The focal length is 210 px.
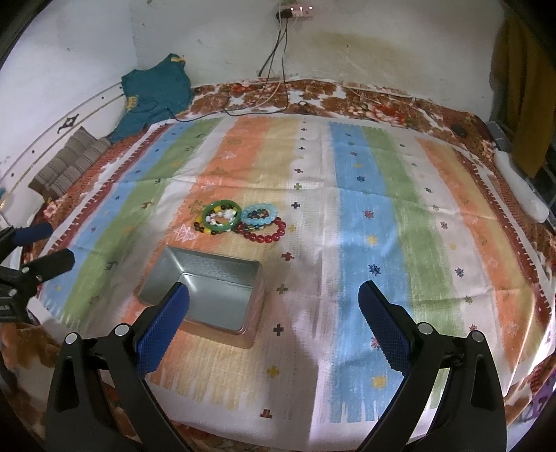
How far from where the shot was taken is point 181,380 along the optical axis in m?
0.195

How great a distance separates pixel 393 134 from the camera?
2.086ft

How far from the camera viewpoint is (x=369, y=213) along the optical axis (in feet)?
1.267

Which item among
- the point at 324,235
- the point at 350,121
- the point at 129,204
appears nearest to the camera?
the point at 324,235

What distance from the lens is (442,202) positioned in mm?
410

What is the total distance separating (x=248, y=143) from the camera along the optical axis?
0.574 meters

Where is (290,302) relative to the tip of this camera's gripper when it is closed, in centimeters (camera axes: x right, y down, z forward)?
(1.7, 6.4, 14.5)

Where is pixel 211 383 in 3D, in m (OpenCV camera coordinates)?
(-0.079, 0.187, 0.198)

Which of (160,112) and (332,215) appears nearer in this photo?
(332,215)

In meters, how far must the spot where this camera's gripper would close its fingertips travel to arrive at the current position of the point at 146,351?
0.087

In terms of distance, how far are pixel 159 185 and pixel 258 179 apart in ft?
0.818

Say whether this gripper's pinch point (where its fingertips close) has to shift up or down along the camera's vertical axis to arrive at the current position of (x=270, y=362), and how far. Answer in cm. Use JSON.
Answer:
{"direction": "down", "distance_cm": 12.6}

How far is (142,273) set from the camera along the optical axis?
30.2 cm

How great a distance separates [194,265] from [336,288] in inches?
8.13

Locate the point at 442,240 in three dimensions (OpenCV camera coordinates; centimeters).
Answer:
(33.4, 2.7, 33.9)

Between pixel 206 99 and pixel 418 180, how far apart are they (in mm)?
946

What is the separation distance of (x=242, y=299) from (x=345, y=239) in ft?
0.640

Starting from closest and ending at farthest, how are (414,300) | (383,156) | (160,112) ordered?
(414,300) < (383,156) < (160,112)

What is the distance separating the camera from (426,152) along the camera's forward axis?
56.9 cm

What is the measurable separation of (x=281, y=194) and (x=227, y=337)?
0.963ft

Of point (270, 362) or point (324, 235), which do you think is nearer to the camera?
point (270, 362)

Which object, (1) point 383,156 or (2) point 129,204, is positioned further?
(1) point 383,156

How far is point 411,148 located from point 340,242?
19.57 inches

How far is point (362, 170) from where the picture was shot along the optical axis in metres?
0.481

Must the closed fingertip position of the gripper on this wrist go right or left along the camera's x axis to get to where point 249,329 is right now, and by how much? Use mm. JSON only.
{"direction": "left", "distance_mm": 32}

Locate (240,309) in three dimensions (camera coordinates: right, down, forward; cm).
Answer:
(-4.9, 11.1, 27.1)

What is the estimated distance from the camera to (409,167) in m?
0.499
